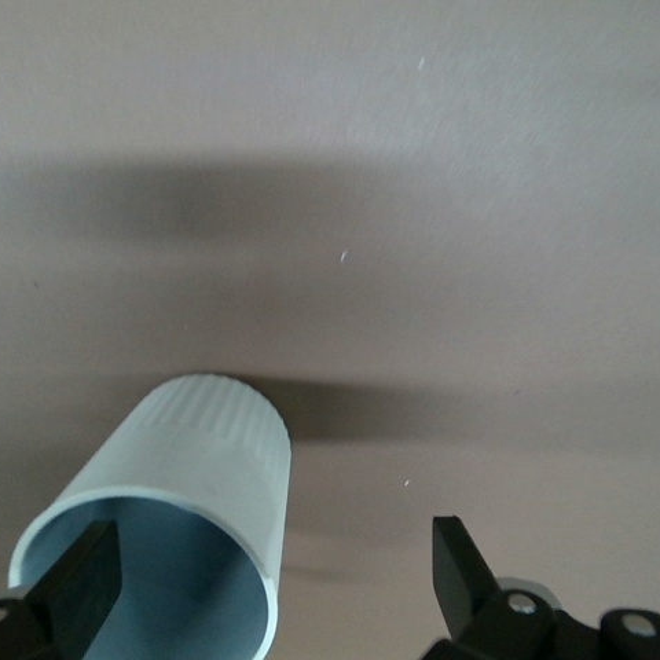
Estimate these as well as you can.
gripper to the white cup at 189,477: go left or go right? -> Going by the photo, left.
